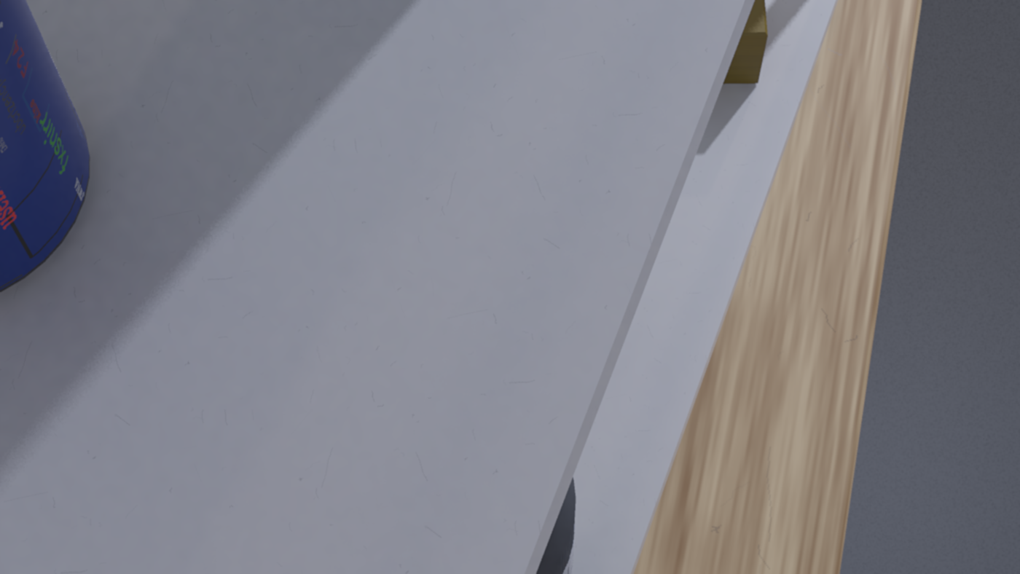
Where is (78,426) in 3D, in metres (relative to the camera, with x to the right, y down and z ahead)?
(-0.075, 0.024, 0.305)

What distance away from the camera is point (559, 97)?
0.333m

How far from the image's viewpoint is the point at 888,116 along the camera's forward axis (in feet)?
2.304

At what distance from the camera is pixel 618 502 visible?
0.616 m

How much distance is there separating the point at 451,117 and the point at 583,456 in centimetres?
30.9

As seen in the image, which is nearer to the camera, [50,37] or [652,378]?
[50,37]

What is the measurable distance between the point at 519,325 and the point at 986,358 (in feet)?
4.539

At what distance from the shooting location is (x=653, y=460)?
623 millimetres

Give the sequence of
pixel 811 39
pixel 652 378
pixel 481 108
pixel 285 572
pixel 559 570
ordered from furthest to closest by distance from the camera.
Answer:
pixel 811 39 > pixel 652 378 > pixel 559 570 > pixel 481 108 > pixel 285 572

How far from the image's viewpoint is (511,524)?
29.6 centimetres

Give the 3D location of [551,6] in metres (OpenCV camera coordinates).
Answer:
(0.008, -0.054, 0.342)

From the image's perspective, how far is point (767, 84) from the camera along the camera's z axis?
69.0 cm

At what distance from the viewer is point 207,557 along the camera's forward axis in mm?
295

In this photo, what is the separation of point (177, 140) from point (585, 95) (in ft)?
0.253

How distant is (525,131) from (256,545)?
92mm

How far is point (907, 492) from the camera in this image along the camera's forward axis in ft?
5.144

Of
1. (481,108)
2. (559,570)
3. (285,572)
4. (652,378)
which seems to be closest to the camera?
(285,572)

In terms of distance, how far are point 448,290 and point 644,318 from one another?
1.106 ft

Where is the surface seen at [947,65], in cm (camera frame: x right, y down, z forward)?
(43.8, -22.2, 176.3)

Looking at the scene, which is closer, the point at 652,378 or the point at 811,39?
the point at 652,378

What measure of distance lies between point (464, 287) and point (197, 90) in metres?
0.066

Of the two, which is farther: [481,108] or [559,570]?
[559,570]

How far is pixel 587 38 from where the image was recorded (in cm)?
33.9
